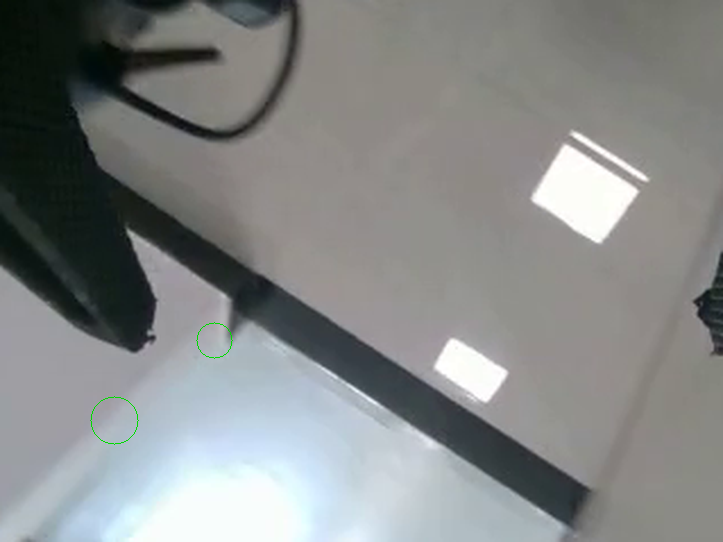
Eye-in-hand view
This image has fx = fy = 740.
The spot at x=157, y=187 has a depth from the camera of 5.2 ft.
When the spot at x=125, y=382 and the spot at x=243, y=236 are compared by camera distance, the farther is the spot at x=243, y=236.
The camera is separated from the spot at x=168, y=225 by 5.1 ft.
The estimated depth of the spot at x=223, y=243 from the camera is 5.2 ft.
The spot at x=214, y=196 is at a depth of 4.9 ft.
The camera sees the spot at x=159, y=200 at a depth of 5.3 ft.
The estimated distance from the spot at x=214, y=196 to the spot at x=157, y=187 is 0.5 ft.
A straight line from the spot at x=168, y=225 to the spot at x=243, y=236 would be 0.5 ft long.
